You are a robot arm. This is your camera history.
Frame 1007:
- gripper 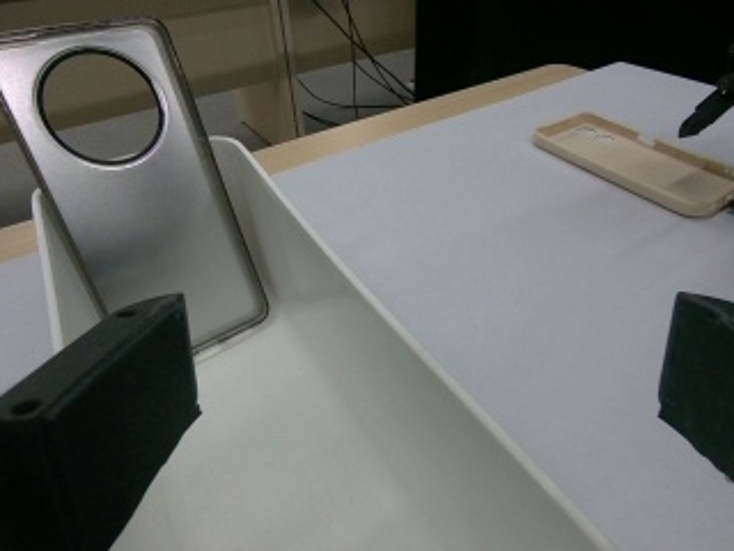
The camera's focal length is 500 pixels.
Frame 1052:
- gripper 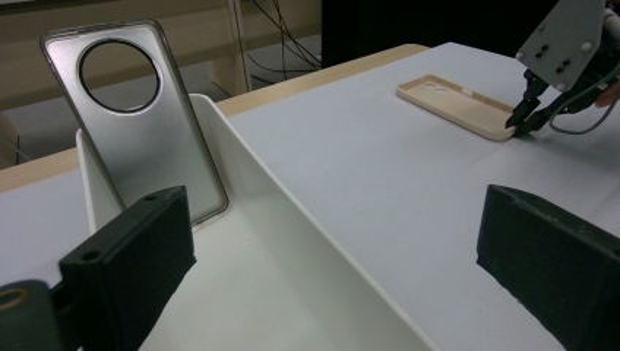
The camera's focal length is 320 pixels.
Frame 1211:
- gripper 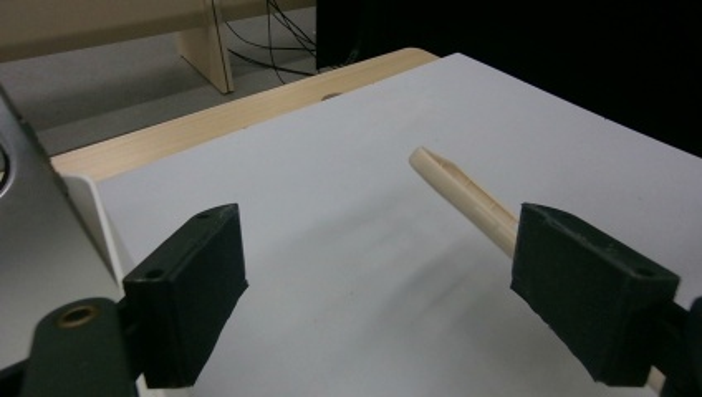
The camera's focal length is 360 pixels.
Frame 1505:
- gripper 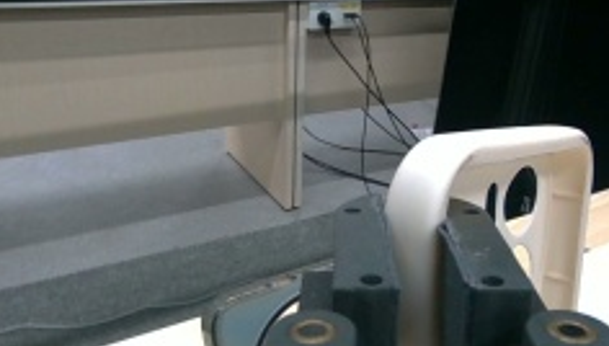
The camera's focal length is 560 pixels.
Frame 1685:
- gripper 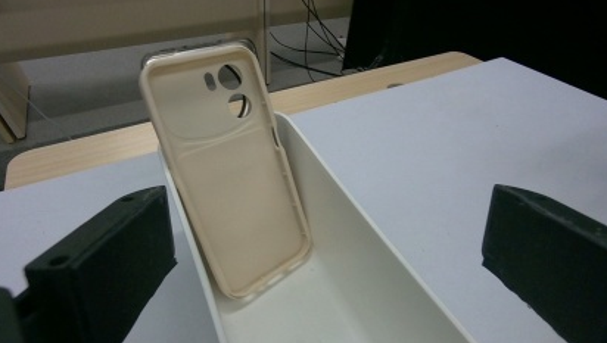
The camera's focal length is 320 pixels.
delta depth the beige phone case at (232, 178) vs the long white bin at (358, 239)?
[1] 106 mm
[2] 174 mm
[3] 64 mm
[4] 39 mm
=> [4] 39 mm
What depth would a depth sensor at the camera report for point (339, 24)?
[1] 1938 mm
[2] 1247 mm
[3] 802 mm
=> [1] 1938 mm
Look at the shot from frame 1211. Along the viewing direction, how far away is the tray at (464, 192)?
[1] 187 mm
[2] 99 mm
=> [1] 187 mm
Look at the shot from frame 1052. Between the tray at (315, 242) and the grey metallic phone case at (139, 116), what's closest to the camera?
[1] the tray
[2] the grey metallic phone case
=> [1] the tray
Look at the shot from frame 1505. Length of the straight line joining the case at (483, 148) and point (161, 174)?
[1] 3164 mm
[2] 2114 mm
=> [2] 2114 mm
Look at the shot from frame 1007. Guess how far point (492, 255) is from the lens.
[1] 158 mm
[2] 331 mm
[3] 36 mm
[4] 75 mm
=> [2] 331 mm
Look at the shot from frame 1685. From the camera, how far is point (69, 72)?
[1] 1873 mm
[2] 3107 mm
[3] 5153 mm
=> [1] 1873 mm
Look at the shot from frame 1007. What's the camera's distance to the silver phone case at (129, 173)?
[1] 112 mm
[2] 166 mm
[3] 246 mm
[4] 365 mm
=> [3] 246 mm
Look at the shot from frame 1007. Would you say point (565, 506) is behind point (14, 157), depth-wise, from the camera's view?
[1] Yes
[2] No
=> [2] No
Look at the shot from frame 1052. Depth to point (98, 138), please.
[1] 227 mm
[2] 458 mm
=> [1] 227 mm
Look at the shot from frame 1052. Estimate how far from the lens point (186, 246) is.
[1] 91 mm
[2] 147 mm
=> [1] 91 mm
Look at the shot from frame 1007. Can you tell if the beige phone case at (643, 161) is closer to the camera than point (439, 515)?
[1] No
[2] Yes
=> [1] No
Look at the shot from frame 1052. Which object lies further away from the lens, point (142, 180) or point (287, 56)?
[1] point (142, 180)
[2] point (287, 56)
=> [2] point (287, 56)
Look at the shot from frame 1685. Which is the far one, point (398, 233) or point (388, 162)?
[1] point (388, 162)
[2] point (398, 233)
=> [1] point (388, 162)
